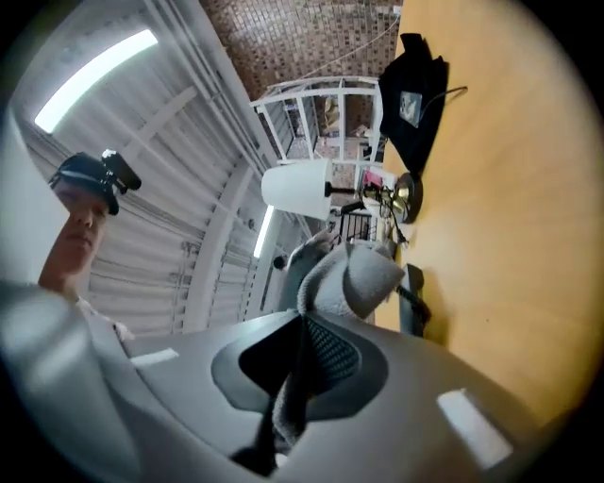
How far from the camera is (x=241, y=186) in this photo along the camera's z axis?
7.243 ft

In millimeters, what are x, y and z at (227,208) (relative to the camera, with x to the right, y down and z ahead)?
(-1212, -546, 2067)

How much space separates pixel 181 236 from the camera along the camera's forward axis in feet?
5.391

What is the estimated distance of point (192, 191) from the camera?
1.665 meters

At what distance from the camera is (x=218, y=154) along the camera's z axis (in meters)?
1.901

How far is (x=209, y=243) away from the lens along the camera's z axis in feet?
6.479

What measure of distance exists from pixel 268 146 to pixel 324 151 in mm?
1076

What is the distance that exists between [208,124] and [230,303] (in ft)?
11.317

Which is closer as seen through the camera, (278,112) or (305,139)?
(278,112)

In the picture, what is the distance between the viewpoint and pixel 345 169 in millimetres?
2615

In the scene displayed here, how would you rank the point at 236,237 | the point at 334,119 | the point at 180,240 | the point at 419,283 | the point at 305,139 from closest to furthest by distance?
the point at 419,283
the point at 334,119
the point at 180,240
the point at 305,139
the point at 236,237

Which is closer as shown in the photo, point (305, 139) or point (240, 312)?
point (305, 139)

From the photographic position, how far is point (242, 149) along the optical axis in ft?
6.221

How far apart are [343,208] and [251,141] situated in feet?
6.409

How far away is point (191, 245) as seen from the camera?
182.5 cm

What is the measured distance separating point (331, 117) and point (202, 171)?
6.250ft

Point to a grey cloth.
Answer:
(354, 277)

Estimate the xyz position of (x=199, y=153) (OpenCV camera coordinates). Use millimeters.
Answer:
(-1513, -1305, 1573)
